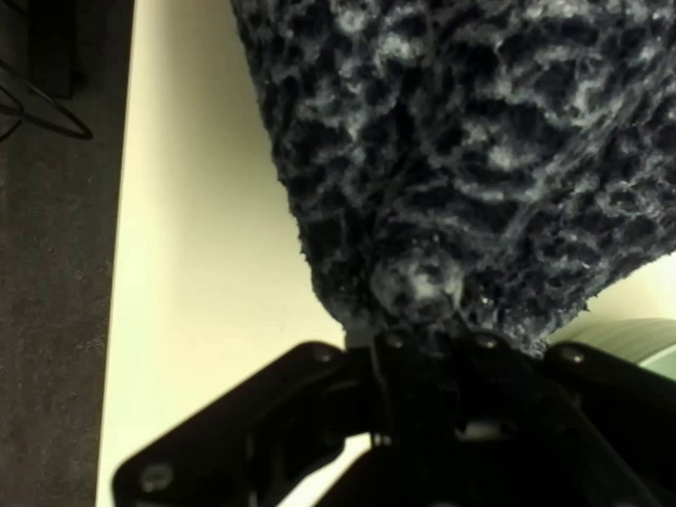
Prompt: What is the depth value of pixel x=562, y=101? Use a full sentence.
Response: Pixel x=562, y=101 lies at roughly 119 mm from the camera.

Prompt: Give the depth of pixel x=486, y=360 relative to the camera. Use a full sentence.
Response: From the viewpoint of this photo, pixel x=486, y=360 is 119 mm away.

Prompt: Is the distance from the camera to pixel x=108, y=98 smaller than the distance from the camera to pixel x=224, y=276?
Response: no

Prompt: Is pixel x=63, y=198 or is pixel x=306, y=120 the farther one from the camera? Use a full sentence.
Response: When pixel x=63, y=198 and pixel x=306, y=120 are compared by camera distance, the farther is pixel x=63, y=198.

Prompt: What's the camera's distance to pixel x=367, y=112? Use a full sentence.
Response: Pixel x=367, y=112 is at a depth of 136 mm.

